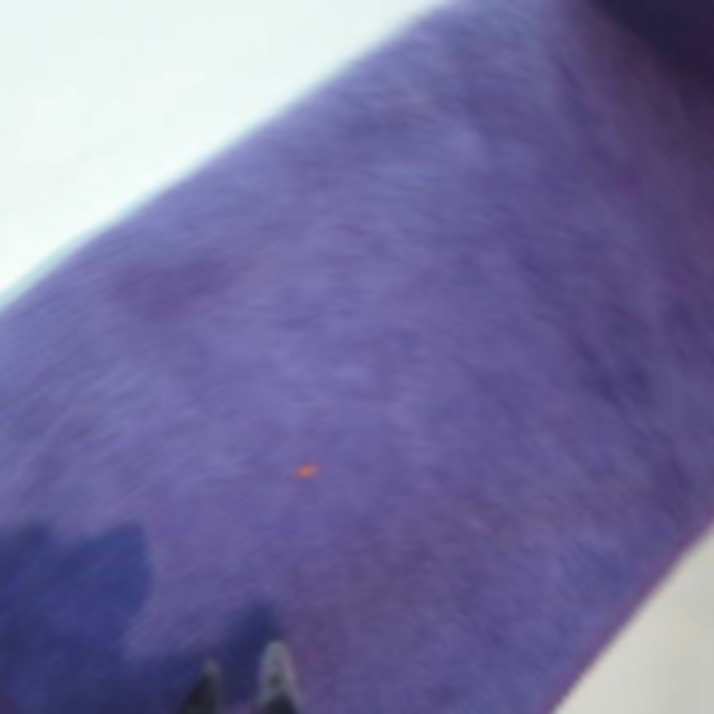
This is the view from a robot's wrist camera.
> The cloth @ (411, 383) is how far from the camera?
17.6 cm
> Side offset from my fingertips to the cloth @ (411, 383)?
right: 2.9 cm
